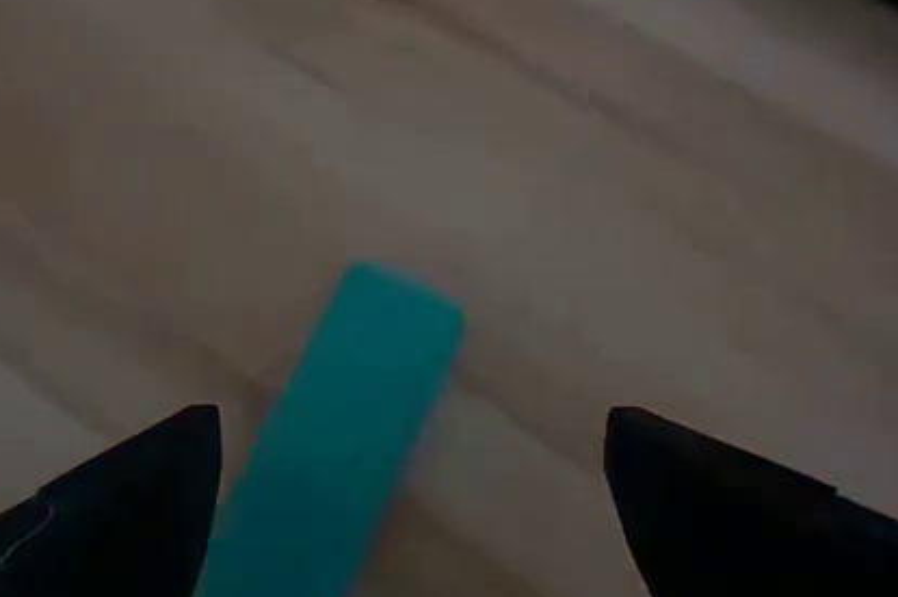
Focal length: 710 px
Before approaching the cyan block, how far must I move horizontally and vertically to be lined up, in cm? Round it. That's 2 cm to the left and 2 cm down.
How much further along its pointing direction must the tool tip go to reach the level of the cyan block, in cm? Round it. That'd be 1 cm.
